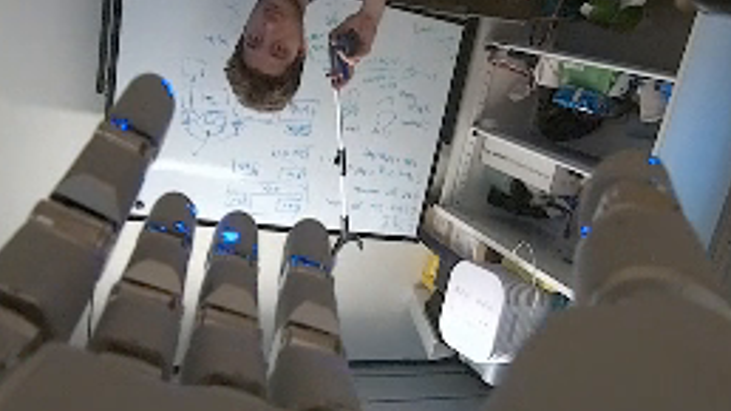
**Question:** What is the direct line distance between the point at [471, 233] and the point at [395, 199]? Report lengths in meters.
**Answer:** about 0.297 meters

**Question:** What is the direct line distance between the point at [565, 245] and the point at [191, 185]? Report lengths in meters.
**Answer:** about 1.257 meters

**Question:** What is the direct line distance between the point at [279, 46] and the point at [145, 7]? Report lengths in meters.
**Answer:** about 0.557 meters

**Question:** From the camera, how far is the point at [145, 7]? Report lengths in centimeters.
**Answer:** about 180.9 centimeters

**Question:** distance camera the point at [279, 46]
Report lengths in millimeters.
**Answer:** about 1493 millimeters

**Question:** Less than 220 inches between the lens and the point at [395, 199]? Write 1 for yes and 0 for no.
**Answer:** 1

